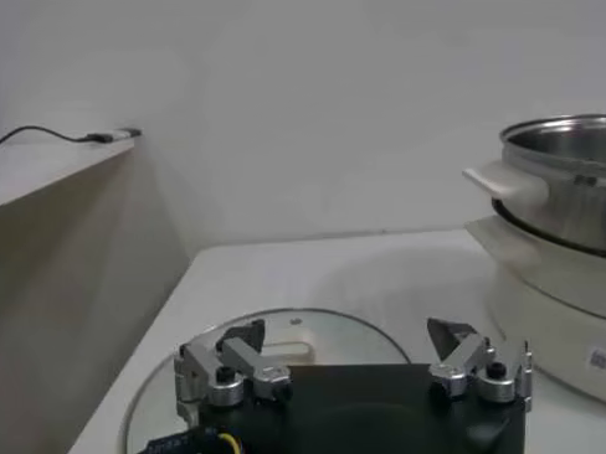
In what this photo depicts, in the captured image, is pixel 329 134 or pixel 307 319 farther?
pixel 329 134

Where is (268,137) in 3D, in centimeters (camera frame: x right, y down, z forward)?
(-5.8, -15.4, 70.6)

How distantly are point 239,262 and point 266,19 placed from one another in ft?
1.28

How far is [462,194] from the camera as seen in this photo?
2.365 feet

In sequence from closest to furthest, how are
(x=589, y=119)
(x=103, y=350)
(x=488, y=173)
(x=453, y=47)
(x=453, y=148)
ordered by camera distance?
(x=488, y=173), (x=589, y=119), (x=453, y=47), (x=453, y=148), (x=103, y=350)

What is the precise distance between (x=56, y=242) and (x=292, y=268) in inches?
18.64

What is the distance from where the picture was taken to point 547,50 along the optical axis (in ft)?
2.05

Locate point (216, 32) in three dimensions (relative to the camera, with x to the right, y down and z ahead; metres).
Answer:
(-0.135, -0.305, 0.650)

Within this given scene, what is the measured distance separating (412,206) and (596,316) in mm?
430

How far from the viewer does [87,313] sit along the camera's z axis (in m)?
0.85

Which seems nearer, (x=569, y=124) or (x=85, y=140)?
(x=569, y=124)

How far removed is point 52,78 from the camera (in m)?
0.69

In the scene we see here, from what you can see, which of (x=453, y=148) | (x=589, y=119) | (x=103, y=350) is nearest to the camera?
(x=589, y=119)

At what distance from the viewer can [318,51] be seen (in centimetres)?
64.9

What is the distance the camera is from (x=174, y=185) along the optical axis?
747 mm

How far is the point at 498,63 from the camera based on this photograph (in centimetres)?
63.7

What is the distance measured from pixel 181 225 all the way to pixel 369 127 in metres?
0.39

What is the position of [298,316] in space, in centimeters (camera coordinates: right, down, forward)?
(-0.5, 11.5, 52.4)

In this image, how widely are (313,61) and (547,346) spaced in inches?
20.48

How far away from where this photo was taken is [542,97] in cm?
65.1

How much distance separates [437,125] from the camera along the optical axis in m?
0.68

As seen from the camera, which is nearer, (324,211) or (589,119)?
(589,119)

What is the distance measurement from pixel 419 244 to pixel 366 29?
360 millimetres
